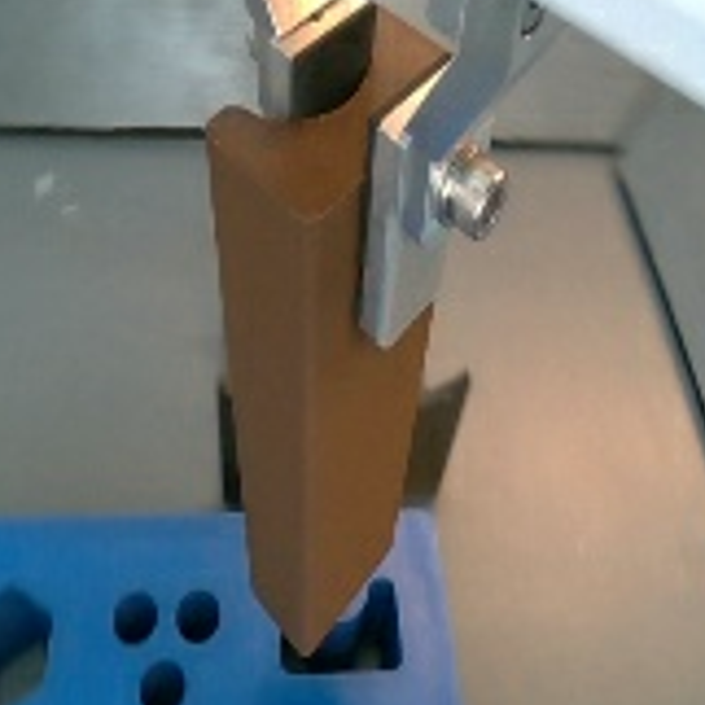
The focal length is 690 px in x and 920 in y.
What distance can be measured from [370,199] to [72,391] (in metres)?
0.30

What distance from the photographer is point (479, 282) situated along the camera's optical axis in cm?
46.1

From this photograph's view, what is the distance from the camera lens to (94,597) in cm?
27.8

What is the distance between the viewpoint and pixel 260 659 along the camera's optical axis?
0.27 m

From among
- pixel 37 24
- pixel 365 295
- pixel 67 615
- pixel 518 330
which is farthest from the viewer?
pixel 37 24

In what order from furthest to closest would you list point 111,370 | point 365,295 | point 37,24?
point 37,24 → point 111,370 → point 365,295

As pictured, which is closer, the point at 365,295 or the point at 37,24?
the point at 365,295

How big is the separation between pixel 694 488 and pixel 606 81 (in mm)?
246

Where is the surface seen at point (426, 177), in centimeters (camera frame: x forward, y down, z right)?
(12.4, -2.3, 1.3)

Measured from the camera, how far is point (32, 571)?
0.28m

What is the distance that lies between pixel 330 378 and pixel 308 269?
29mm

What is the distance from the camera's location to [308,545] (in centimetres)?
19.1

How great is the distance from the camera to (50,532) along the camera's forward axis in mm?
290

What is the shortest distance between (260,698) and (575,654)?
0.17 metres

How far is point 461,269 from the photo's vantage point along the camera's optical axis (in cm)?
46.6

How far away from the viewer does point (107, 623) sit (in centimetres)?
27.3

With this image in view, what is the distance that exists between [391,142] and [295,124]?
0.02 metres

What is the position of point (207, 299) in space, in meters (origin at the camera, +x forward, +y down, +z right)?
(0.428, -0.024, -0.091)

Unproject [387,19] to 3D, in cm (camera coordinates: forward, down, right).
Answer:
(15.5, -5.5, 0.8)

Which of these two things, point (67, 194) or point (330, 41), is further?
point (67, 194)

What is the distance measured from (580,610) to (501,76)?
294mm

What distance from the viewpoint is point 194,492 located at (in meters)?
0.36

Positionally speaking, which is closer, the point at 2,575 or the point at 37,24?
the point at 2,575
